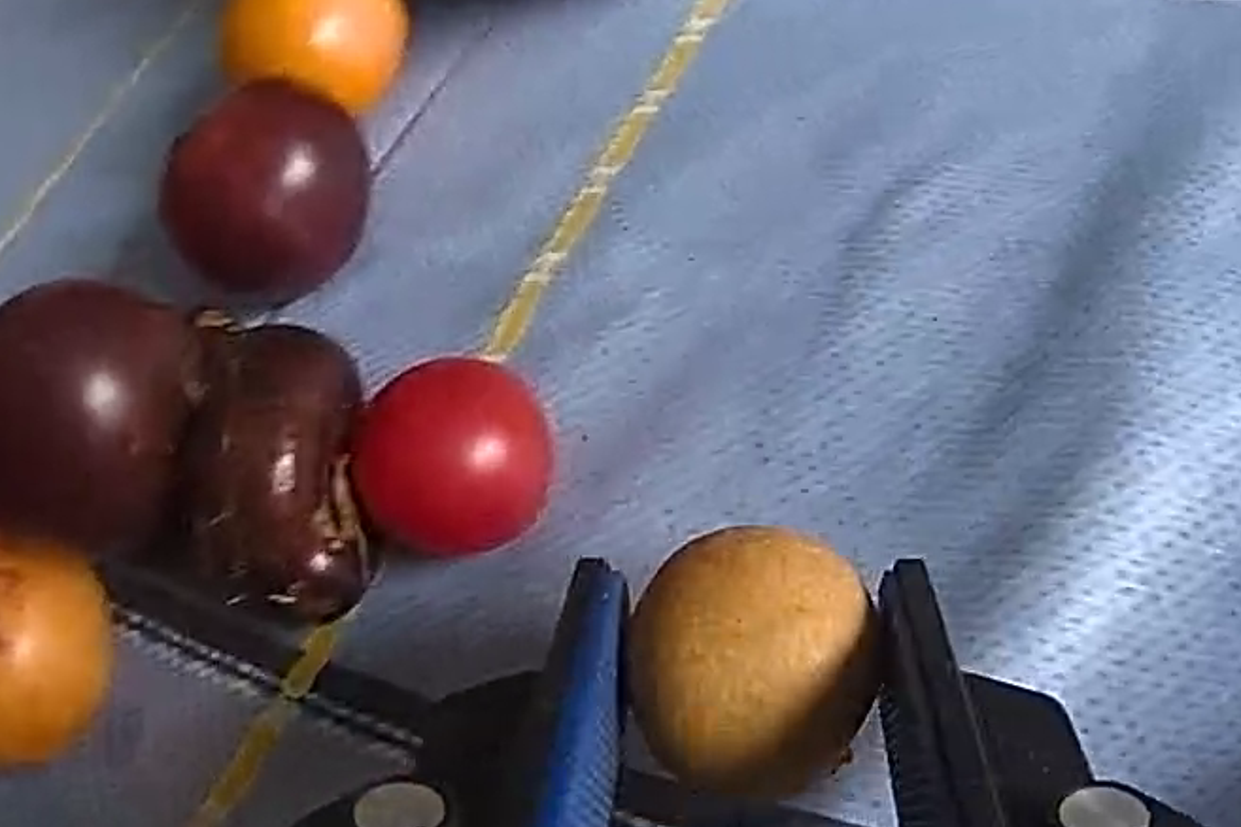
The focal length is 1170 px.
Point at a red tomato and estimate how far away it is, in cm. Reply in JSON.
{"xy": [448, 450], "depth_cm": 14.7}
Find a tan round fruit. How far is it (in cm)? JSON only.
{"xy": [752, 671], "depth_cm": 10.7}
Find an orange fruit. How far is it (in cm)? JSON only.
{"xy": [323, 23], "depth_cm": 21.0}
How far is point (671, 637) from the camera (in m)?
0.110
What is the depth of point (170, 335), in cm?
14.1
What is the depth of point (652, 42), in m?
0.227
